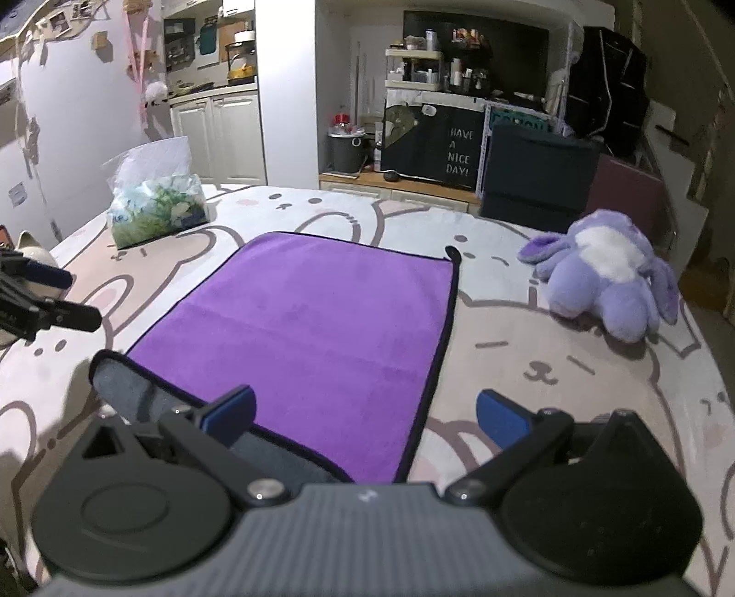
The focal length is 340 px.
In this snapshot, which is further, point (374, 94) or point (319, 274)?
point (374, 94)

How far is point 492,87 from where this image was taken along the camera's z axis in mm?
1745

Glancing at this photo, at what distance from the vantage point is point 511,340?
33.2 centimetres

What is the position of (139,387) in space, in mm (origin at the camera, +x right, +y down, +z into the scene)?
(-193, 64, 238)

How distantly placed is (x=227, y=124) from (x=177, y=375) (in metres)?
2.519

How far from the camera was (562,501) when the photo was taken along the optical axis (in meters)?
0.047

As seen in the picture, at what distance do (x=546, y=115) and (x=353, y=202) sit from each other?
1.652m

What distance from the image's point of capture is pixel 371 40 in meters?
1.838

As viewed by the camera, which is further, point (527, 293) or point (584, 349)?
point (527, 293)

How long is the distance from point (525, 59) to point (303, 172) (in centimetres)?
173.6

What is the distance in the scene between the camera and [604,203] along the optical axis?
1.390 metres

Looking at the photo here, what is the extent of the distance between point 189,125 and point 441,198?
2087 millimetres

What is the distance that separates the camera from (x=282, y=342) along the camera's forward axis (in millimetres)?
324

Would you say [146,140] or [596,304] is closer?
[596,304]

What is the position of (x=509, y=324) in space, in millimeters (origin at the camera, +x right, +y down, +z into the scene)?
(155, 14, 351)

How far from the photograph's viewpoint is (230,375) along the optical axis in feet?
0.956

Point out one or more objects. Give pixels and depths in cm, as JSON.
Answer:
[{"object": "purple plush toy", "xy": [606, 276], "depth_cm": 31.8}]

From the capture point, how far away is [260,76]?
1813 millimetres
